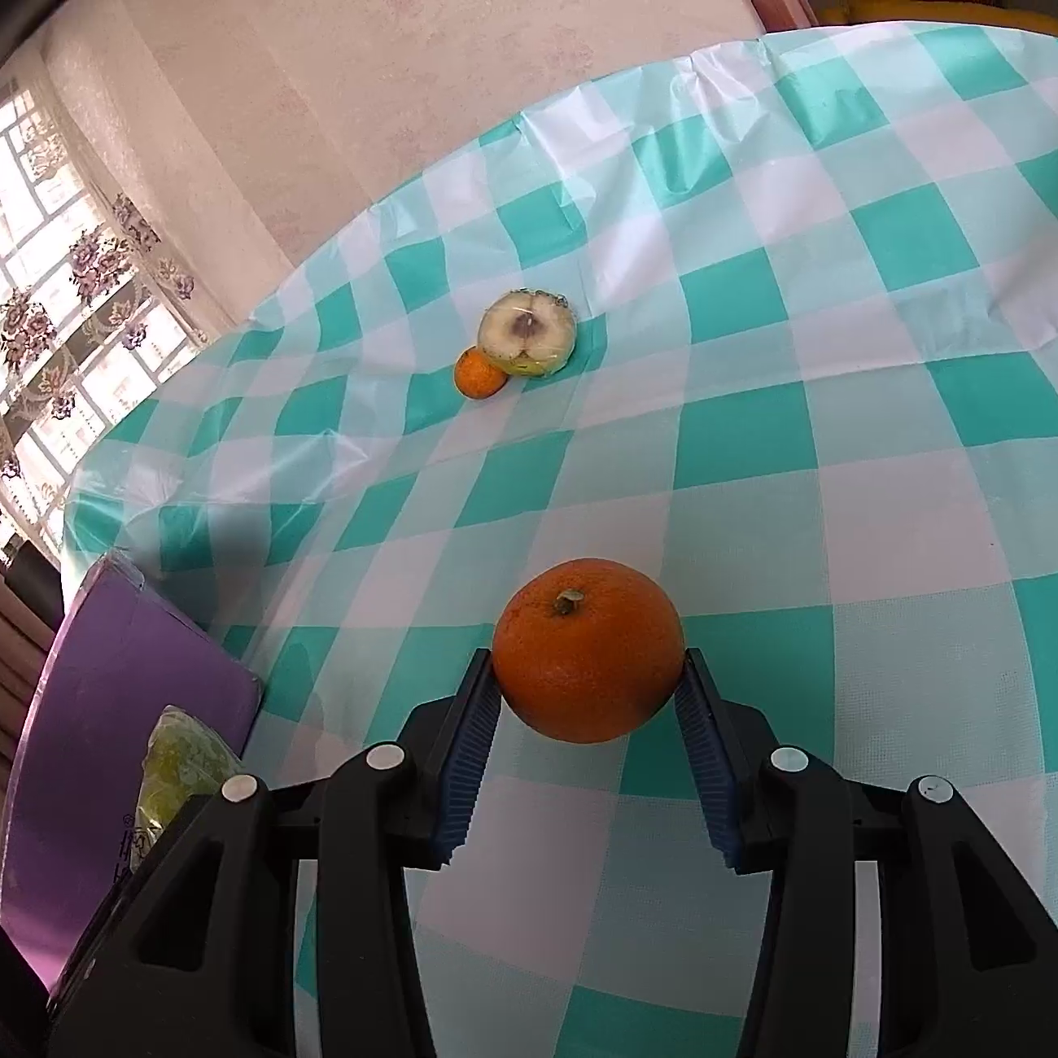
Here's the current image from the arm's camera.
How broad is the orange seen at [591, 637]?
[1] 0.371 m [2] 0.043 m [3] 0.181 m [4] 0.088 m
2
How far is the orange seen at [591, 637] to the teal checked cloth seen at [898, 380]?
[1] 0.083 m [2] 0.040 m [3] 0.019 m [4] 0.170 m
4
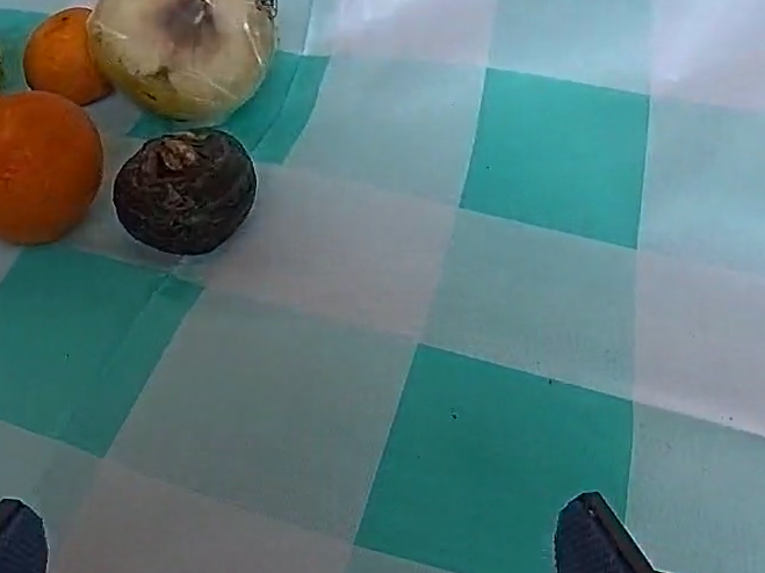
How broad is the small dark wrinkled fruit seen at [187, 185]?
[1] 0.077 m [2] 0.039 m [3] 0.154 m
2
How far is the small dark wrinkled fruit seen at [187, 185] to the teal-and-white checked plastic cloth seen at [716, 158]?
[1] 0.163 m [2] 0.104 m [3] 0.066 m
1
